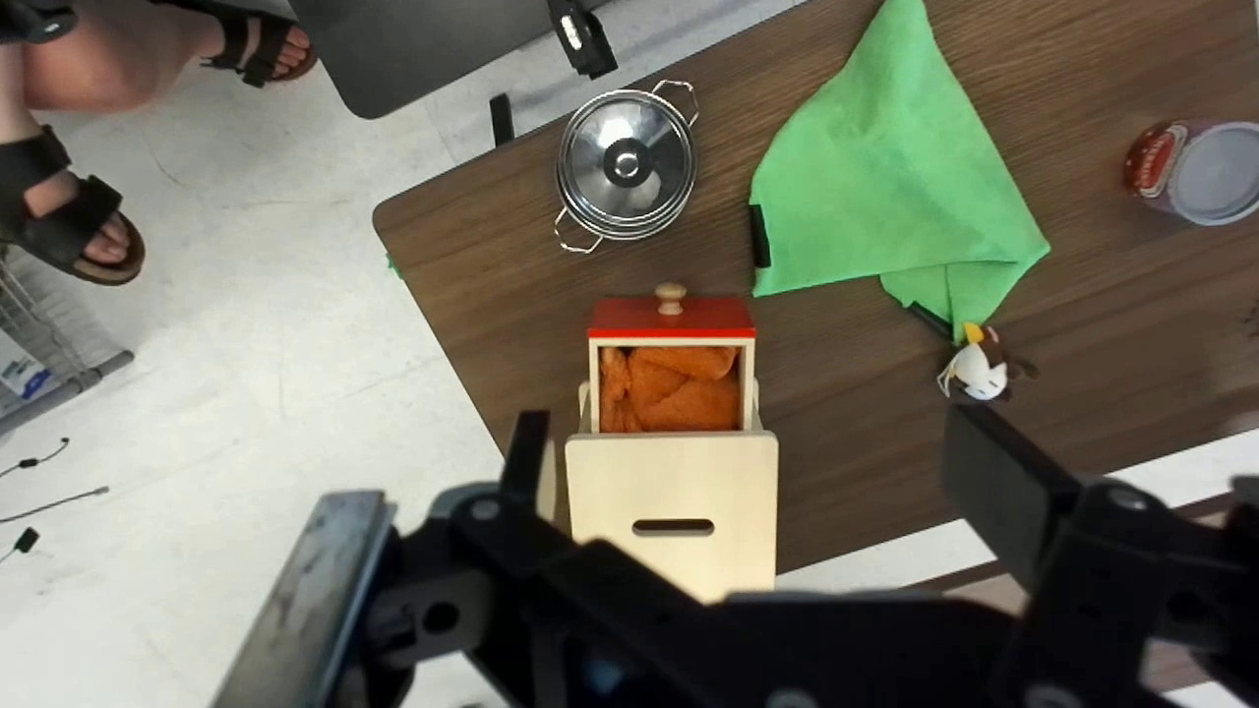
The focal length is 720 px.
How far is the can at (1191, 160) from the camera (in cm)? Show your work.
Real size ≈ 6.5 cm
Opposite edges: (1191, 121), (1191, 222)
Size in pixels = 222 − 121 = 101 px
Depth = focal length × real size ÷ size in pixels = 720 × 6.5 ÷ 101 = 46.3 cm
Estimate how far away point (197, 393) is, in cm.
153.0
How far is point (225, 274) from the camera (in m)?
1.43
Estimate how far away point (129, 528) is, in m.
1.67
